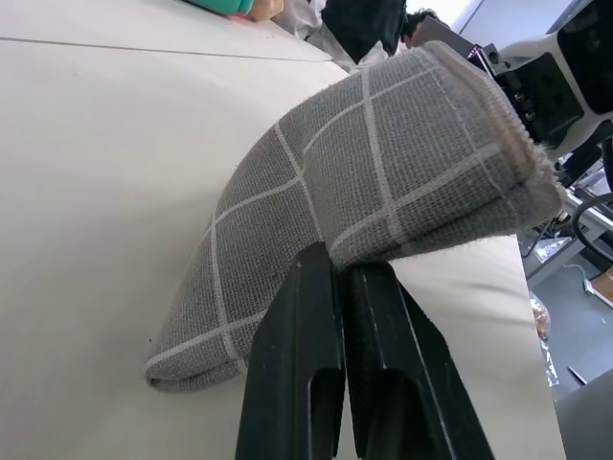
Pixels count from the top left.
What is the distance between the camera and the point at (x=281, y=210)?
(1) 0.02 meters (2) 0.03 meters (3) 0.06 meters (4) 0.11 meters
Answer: (4)
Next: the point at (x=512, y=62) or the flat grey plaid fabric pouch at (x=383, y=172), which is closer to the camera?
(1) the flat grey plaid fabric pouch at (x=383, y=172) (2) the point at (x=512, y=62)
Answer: (1)
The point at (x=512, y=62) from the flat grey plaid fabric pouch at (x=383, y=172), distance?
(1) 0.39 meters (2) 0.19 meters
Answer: (2)
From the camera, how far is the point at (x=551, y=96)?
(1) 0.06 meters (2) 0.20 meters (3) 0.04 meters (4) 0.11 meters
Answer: (2)
